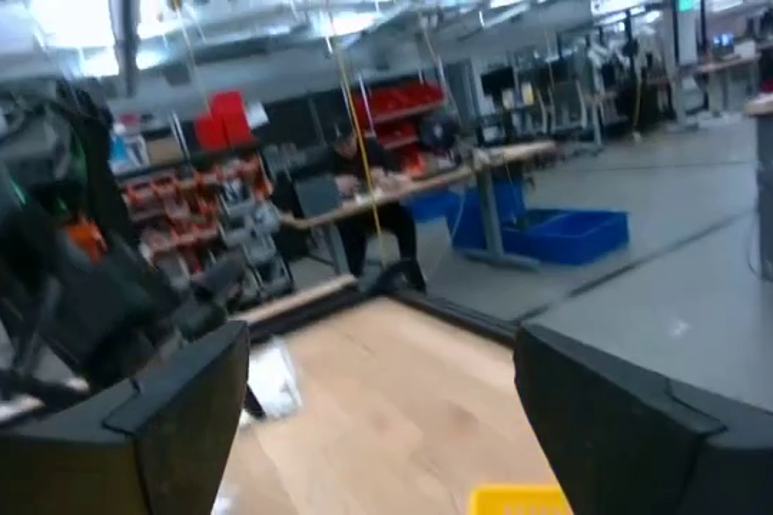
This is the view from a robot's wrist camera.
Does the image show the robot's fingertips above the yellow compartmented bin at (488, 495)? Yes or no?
Yes.
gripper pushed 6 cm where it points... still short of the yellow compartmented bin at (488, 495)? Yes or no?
Yes.
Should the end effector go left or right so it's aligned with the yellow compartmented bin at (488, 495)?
right
